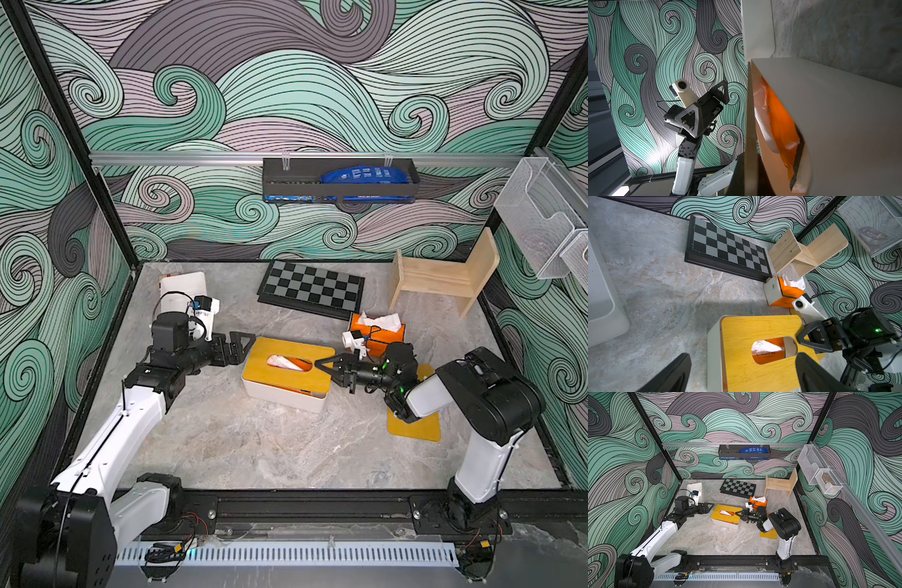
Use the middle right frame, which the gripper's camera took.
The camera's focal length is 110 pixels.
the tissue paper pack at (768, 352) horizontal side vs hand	right
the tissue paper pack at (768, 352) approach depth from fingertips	3.5 in
